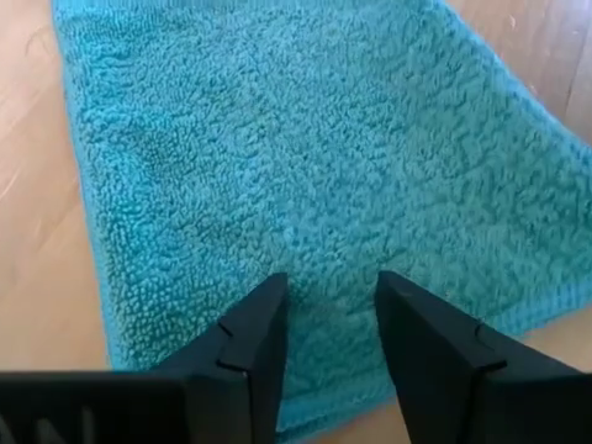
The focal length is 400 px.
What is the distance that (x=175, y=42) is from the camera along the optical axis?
0.156 meters

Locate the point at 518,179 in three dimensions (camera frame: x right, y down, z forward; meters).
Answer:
(0.066, -0.013, 0.118)

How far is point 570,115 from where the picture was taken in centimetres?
13.6

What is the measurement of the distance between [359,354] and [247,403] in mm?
50

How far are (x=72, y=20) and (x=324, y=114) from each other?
4.56 inches

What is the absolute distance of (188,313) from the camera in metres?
0.107

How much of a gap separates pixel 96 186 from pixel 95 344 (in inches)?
1.91

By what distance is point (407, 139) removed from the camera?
12.9cm

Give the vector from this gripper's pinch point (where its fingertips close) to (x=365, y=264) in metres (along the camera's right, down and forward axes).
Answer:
(0.011, -0.008, 0.003)

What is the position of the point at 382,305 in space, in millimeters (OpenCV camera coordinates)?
(21, 20, 96)

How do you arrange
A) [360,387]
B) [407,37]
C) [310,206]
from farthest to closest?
[407,37], [310,206], [360,387]

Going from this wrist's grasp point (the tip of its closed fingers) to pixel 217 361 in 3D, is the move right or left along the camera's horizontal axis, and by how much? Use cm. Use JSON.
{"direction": "left", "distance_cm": 2.1}

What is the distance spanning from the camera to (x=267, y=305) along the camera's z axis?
0.083 metres

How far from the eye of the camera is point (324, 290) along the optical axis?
0.110 meters

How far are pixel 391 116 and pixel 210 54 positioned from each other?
2.86 inches

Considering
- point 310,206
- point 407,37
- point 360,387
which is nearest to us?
point 360,387

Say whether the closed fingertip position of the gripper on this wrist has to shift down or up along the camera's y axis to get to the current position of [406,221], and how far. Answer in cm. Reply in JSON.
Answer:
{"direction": "up", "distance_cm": 2.0}

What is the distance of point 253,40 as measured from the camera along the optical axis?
0.503 ft

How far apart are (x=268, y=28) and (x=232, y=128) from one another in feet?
0.160

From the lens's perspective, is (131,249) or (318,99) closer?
(131,249)

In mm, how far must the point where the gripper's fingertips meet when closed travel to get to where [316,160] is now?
44

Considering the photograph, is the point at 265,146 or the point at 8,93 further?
the point at 8,93

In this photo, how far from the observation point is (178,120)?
13.8 cm

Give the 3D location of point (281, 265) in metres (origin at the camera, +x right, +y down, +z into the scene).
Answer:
(-0.004, 0.012, 0.114)

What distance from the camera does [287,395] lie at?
0.101m

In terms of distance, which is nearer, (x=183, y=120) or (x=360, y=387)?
(x=360, y=387)

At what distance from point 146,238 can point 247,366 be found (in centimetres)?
7.0
